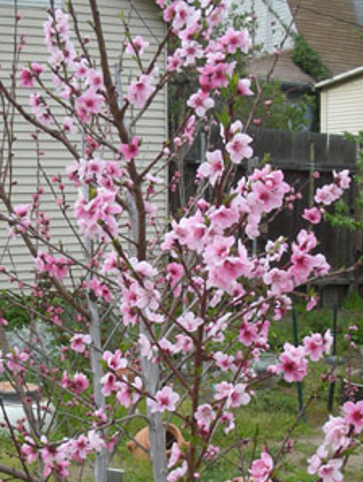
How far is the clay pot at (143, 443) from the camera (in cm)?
431.2
